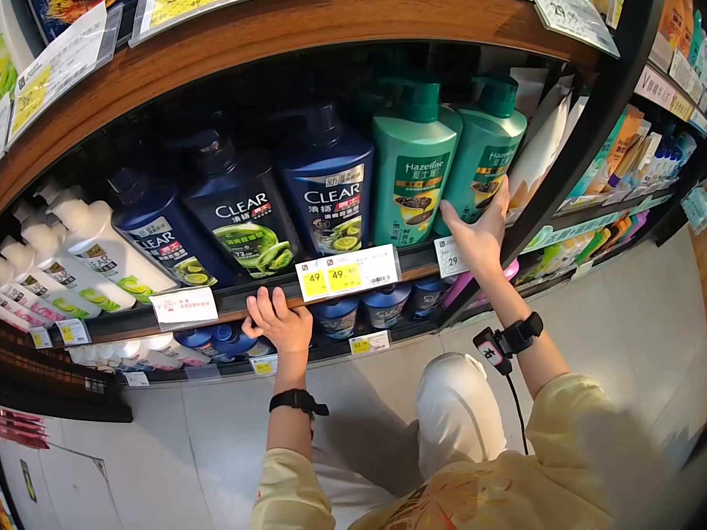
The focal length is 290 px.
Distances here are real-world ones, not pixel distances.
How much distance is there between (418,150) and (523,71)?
0.187 m

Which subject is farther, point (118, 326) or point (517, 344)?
point (118, 326)

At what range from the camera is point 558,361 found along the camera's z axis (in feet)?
0.871

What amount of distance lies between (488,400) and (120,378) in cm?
94.3

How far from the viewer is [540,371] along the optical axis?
0.272 meters

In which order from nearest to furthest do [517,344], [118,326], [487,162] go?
[487,162] → [517,344] → [118,326]

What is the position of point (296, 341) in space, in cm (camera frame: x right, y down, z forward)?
(-8.0, 10.9, 39.2)

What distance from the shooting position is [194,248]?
278 millimetres

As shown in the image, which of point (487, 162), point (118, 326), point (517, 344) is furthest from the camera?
point (118, 326)

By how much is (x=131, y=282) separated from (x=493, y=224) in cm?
45.9

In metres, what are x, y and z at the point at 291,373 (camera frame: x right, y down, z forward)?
(-0.085, 0.152, 0.375)

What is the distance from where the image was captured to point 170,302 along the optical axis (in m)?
0.329

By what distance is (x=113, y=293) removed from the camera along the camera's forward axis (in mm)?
314

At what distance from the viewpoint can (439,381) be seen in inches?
16.84

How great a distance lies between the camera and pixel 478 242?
32.2 cm

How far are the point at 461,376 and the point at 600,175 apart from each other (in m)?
0.441

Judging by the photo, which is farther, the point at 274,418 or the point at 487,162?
the point at 274,418

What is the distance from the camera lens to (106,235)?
21.5cm

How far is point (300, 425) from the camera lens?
12.43 inches

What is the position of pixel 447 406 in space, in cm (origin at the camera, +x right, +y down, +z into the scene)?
(15.5, 22.8, 40.6)

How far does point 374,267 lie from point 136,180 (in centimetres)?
28.4

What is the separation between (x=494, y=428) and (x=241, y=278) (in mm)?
484
